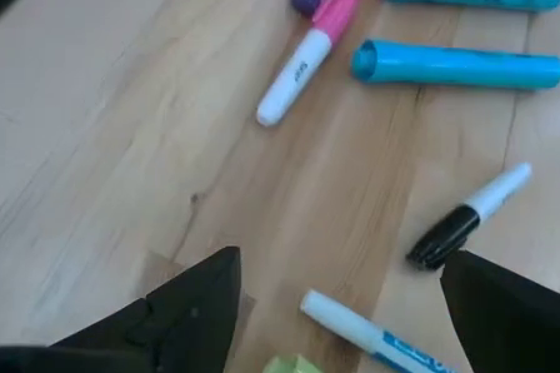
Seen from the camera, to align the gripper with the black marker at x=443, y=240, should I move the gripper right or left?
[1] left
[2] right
2
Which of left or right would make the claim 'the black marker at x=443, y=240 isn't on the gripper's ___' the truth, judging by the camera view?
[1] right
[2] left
2
